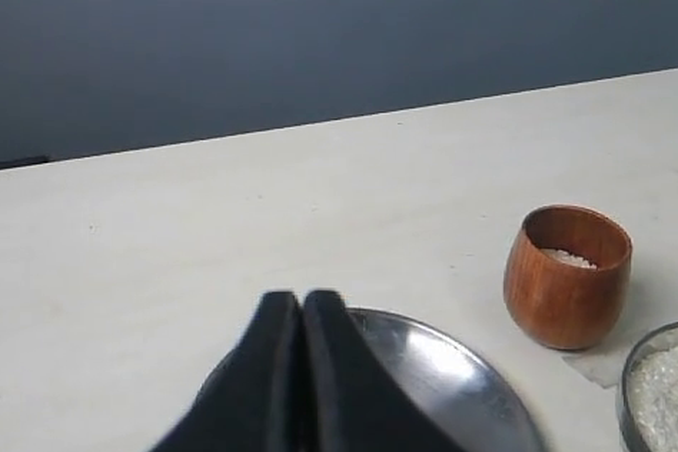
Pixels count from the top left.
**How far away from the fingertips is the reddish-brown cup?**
36.7 cm, roughly.

